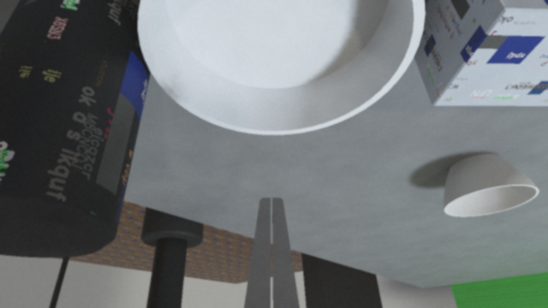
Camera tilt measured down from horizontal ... 31 degrees
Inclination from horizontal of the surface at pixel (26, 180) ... 90 degrees
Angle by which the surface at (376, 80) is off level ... 89 degrees
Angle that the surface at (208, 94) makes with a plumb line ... 3 degrees
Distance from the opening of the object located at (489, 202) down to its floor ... 3.8 centimeters
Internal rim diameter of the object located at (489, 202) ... 8.1 centimeters
